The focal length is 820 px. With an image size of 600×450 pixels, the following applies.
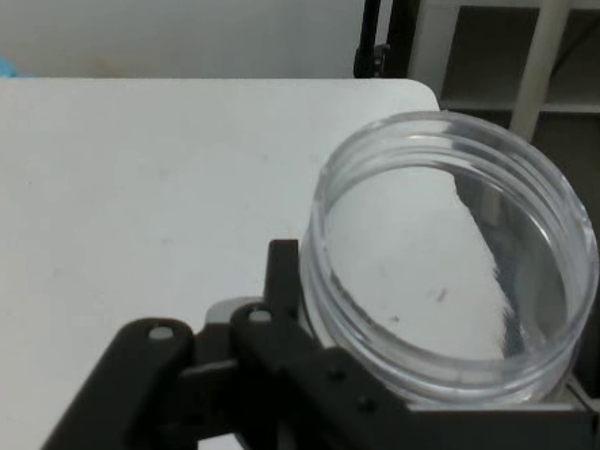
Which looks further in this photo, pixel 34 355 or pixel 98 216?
pixel 98 216

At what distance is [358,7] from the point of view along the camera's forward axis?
122.0cm

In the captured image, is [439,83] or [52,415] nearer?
[52,415]

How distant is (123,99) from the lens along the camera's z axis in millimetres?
794

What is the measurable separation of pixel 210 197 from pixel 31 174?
158 millimetres

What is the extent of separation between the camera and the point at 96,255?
65.7 centimetres

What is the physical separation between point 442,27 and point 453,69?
0.555ft

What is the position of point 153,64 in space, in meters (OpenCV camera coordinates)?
(-0.226, -0.249, 1.256)

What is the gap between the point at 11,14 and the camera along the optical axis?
117.0 cm

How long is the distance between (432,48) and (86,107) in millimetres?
668

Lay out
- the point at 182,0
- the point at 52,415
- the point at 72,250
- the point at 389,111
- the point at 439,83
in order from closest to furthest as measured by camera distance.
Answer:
the point at 52,415 < the point at 72,250 < the point at 389,111 < the point at 182,0 < the point at 439,83

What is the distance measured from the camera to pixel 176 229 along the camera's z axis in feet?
2.236

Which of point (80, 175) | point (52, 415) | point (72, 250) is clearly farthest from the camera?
point (80, 175)

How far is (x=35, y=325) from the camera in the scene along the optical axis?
60.7cm

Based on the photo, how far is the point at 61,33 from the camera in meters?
1.201

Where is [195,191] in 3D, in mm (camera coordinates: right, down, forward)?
(-91, -29, 714)

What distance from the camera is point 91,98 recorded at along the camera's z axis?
792mm

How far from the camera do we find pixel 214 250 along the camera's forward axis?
66.9cm

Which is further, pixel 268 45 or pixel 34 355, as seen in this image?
pixel 268 45

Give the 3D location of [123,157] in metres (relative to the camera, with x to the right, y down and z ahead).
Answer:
(-0.159, -0.061, 0.738)

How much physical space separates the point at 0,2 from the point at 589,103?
3.079 ft

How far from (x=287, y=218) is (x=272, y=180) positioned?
49 millimetres

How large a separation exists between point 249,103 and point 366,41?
0.774 feet
